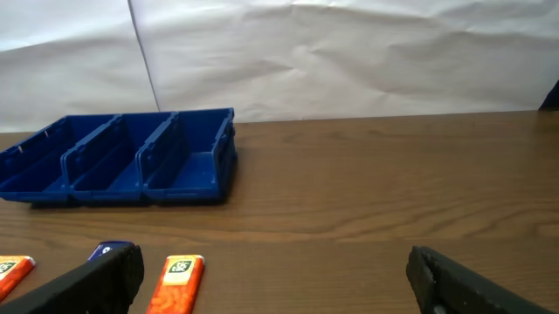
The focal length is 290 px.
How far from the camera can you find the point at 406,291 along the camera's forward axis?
10.23 inches

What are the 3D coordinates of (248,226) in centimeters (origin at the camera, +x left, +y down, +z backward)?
(3.6, 8.0, -34.5)

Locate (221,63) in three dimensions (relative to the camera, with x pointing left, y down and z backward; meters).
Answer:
(0.108, -0.184, -0.543)

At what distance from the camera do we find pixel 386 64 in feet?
1.776

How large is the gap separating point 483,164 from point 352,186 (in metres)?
0.212

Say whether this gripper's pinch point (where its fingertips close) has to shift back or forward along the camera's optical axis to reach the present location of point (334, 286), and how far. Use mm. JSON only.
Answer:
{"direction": "forward", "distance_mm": 170}

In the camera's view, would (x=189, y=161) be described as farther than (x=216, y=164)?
Yes

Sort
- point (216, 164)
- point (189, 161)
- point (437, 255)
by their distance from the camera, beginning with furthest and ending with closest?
point (189, 161), point (216, 164), point (437, 255)

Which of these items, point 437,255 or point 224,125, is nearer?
point 437,255

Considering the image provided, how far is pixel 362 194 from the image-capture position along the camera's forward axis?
38.6 cm

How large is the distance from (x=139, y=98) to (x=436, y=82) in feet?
1.959

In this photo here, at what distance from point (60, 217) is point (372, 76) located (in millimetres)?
559

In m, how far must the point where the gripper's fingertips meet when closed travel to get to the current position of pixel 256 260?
0.216

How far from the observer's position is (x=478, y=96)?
57.3 cm

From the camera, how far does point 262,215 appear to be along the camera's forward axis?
361 millimetres

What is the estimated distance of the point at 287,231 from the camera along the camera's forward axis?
0.334m

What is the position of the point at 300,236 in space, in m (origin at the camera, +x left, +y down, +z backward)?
(-0.026, 0.088, -0.327)

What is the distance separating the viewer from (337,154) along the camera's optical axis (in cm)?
47.8

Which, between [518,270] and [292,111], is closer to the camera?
[518,270]

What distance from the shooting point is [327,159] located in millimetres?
469

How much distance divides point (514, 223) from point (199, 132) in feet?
1.474

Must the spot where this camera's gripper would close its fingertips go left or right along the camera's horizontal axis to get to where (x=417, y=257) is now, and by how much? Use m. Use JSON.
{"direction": "right", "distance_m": 0.046}

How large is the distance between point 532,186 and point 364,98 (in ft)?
0.993

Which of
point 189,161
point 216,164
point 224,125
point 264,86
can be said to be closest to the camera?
point 216,164

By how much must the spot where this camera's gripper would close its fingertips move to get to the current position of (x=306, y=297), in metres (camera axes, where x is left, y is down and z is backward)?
(-0.025, 0.096, -0.162)

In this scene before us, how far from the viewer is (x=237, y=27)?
511 mm

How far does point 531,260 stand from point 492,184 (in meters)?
0.133
